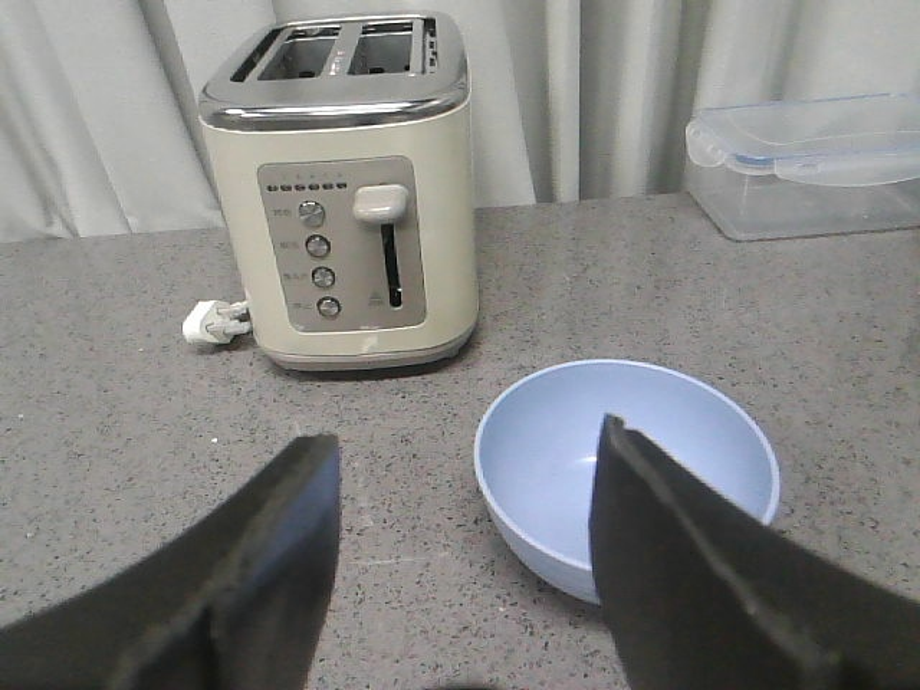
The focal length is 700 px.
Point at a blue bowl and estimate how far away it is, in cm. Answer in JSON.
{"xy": [538, 434], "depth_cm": 37.3}
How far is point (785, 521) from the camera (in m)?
0.354
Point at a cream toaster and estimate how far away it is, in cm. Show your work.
Location: (337, 118)
Opposite edges: (220, 199), (470, 186)
Size in the image = √((470 − 220)² + (199 − 186)²) = 250 px
Actual size ≈ 14.0 cm
Depth = focal length × actual size / size in the image = 700 × 14.0 / 250 = 39.2 cm
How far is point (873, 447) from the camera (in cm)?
39.2
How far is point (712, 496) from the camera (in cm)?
9.1
